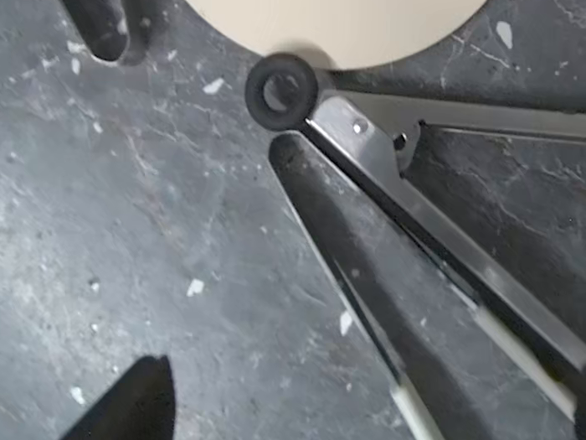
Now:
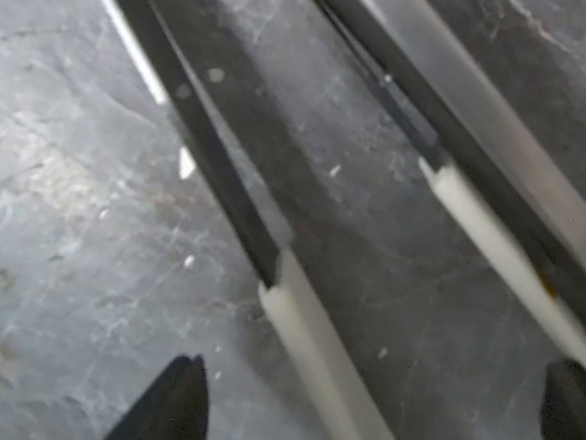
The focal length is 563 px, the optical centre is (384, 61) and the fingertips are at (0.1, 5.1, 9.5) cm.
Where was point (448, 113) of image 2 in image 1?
[478, 279]
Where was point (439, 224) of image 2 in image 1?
[490, 351]
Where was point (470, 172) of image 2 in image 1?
[496, 312]
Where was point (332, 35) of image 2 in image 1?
[411, 243]
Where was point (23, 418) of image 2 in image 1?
out of view
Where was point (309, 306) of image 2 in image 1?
[418, 405]
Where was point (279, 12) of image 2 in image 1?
[383, 235]
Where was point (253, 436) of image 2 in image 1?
out of view
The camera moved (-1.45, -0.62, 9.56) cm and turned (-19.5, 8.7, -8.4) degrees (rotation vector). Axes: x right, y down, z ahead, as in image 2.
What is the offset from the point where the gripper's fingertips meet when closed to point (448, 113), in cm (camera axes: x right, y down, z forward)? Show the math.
In image 1: (478, 279)
Lens distortion: small
With the camera's turn undone = (478, 279) rotated by (19.5, -8.7, 8.4) degrees = (371, 81)
Parallax in x = 371 − 448 = -77 px
Pixels from centre = 371 − 384 = -13 px
Depth = (focal length × move right − pixels from centre × move ahead) / parallax = (563 × (-1.45) − (-13) × 9.56) / (-77) = (-816.35 − (-124.28)) / (-77) = -692.07 / (-77) = 9.0 cm
Right of the camera = (x − centre x) × depth / focal length = (448 − 384) × 9.0 / 563 = 1.0 cm
Down from the camera = (y − centre y) × depth / focal length = (113 − 61) × 9.0 / 563 = 0.8 cm
From the fingertips = (right, down, depth) − fingertips = (1.0, 0.8, 9.0) − (0.1, 5.1, 9.5) = (0.9, -4.3, -0.5) cm
If I closed now, would that point be between the fingertips? no
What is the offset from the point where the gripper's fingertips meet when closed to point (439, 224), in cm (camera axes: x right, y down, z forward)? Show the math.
In image 1: (490, 351)
Lens distortion: small, but non-square pixels can throw off triangulation
Depth ≈ 10.9 cm
Right of the camera ≈ 1.1 cm
Down from the camera ≈ 2.9 cm
From the fingertips = (right, down, depth) − fingertips = (1.1, 2.9, 10.9) − (0.1, 5.1, 9.5) = (1.0, -2.2, 1.4) cm
If I closed now, would that point be between the fingertips? no
